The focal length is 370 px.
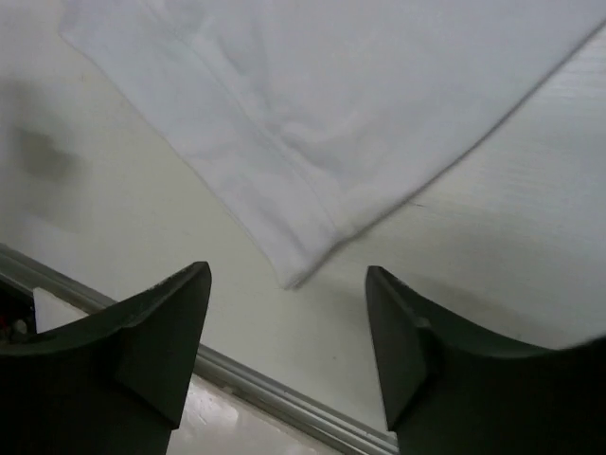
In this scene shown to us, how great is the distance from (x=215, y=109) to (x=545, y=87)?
0.197m

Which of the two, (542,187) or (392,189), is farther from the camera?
(392,189)

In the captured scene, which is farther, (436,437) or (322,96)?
(322,96)

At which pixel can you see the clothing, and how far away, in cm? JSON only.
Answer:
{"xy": [312, 133], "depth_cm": 22.7}

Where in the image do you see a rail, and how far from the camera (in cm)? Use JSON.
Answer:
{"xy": [275, 398], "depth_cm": 29.1}

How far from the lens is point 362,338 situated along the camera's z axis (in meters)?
0.242

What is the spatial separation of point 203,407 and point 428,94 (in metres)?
0.306

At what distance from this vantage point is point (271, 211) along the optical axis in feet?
0.839

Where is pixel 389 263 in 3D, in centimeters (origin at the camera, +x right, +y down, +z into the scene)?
(5.2, 1.8, 22.3)

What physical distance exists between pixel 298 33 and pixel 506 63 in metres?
0.114

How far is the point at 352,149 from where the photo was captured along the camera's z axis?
0.218 meters

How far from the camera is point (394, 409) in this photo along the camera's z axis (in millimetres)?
109

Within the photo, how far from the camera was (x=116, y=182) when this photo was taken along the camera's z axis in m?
0.332

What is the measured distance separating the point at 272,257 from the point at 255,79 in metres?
0.119

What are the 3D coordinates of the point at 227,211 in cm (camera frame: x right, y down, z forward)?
(-5.6, -1.6, 27.5)

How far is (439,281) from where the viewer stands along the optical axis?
210 mm

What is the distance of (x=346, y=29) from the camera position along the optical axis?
0.205 m

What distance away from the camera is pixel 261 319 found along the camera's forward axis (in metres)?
0.280

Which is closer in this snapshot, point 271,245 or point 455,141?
point 455,141
